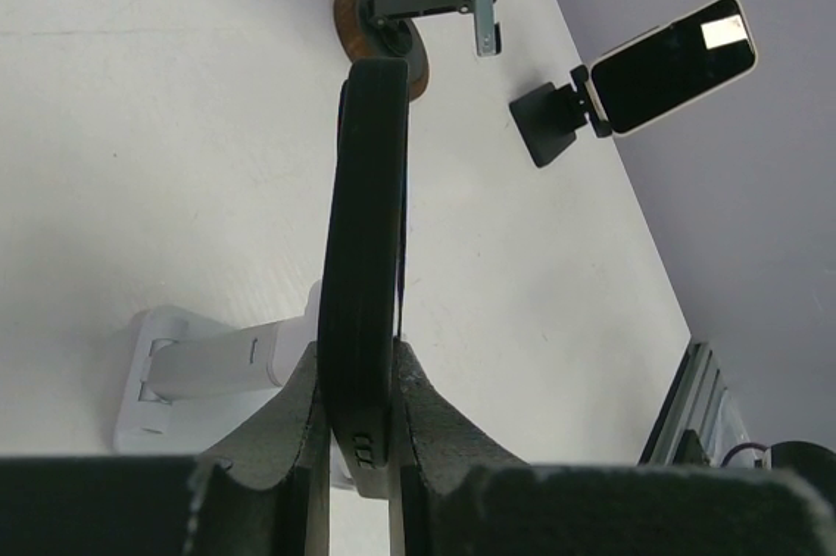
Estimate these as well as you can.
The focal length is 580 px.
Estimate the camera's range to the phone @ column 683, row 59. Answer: Looks like 518 millimetres.
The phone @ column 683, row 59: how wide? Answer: Close to 72 millimetres.
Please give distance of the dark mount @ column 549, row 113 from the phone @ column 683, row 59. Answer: About 128 millimetres.
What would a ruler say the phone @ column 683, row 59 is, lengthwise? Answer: It comes to about 148 millimetres.
